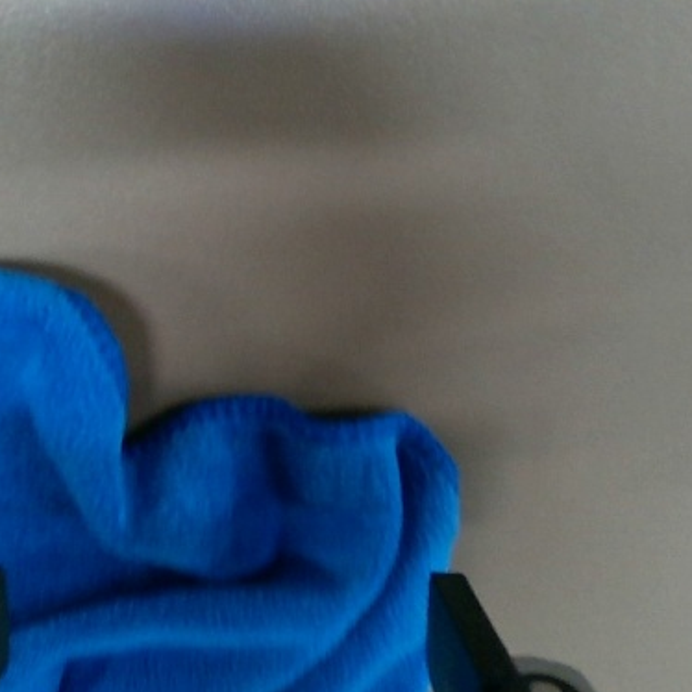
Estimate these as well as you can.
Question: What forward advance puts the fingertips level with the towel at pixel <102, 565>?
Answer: Close to 2.5 centimeters.

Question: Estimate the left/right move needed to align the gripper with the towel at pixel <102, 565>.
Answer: It comes to 3.3 centimeters to the left.

